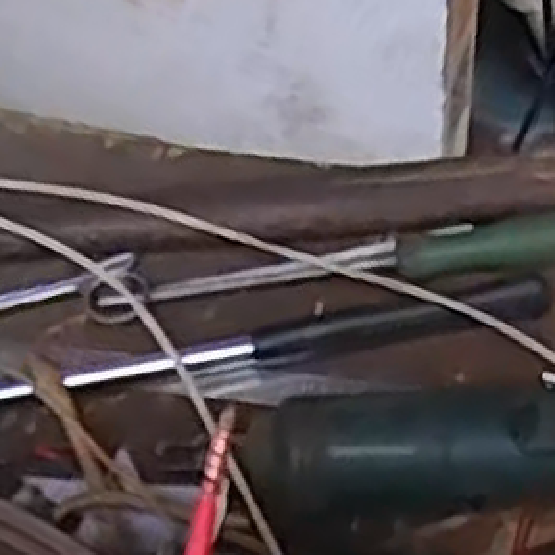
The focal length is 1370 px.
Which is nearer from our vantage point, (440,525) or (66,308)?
(440,525)

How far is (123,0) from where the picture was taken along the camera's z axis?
29.19 inches

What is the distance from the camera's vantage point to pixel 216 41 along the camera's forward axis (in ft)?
2.43

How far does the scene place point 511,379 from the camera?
605mm

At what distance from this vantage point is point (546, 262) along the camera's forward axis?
62.3cm

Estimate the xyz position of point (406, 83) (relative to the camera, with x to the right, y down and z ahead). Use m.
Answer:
(0.067, -0.101, 0.710)

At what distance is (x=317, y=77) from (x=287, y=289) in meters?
0.15

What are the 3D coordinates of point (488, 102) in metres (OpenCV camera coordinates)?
(0.195, -0.161, 1.255)

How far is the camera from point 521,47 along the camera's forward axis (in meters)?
1.20

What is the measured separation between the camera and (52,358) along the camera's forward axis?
62.8cm

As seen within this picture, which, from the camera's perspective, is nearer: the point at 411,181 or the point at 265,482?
the point at 265,482

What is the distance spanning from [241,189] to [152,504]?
160 mm

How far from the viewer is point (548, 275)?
61.9cm

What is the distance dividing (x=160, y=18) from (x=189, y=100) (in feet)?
0.21

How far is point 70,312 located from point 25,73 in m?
0.24

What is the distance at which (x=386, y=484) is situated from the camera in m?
0.55

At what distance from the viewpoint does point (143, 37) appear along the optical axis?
761mm

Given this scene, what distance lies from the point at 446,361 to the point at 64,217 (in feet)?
0.61

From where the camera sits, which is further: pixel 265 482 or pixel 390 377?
pixel 390 377

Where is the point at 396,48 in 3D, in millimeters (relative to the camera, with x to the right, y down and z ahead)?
(61, -116, 693)

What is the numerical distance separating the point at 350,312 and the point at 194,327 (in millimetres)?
76
